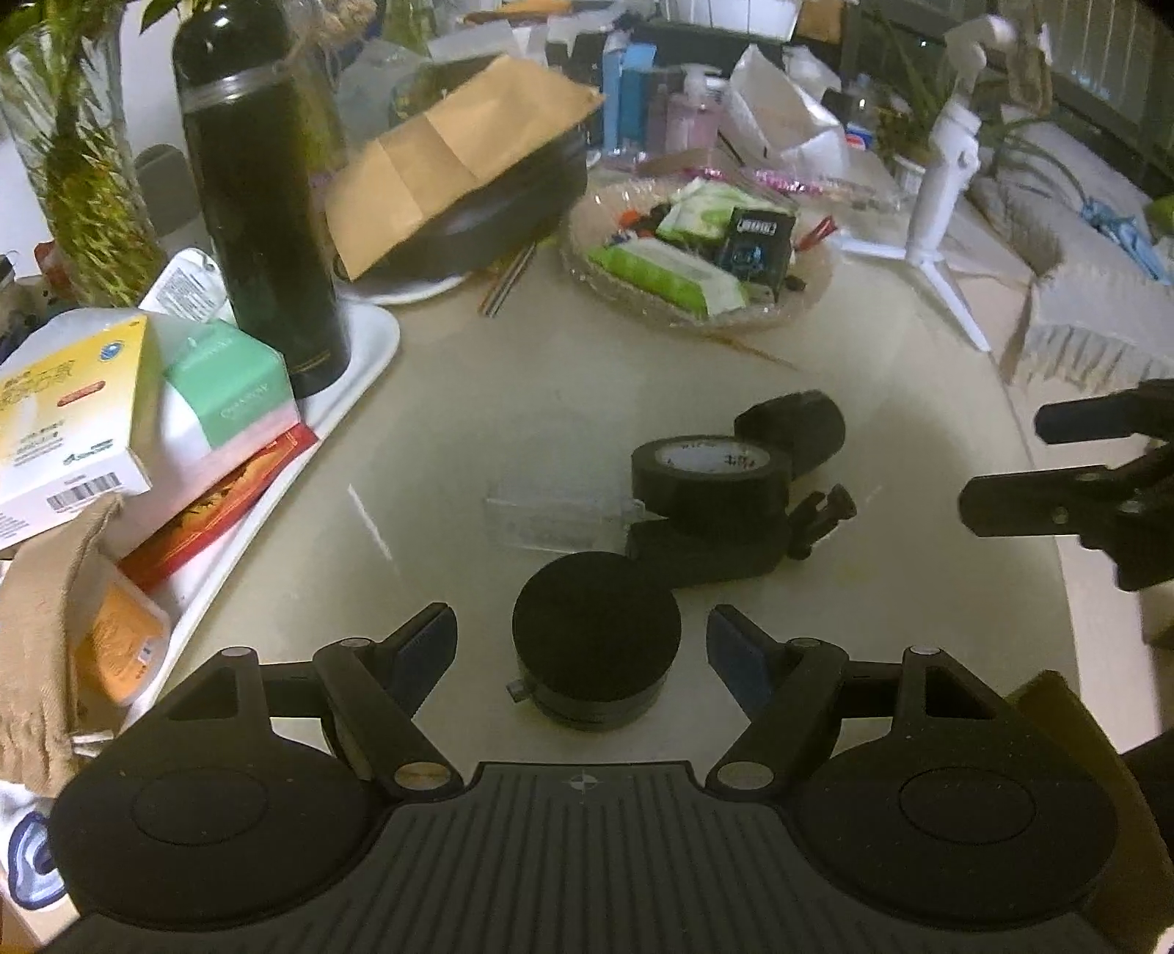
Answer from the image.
Which edge of the image, right or left, should be trimmed inward to remove the flat black block at (708,553) while keeping the green tissue pack at (227,388)?
A: left B: right
B
To give the tall dark flask at (257,197) more sideways clearance from the flat black block at (708,553), which way should the tall dark flask at (257,197) be slid in the image, right or left?
A: left B: right
A
Would shifting the green tissue pack at (227,388) a little to the left in the picture bring it closer to the small black clip at (821,517) there?
A: yes B: no
B
If the tall dark flask at (257,197) were knocked directly away from the brown paper envelope at (461,147), would it slide toward the left or right edge of the picture?
A: right B: left
B
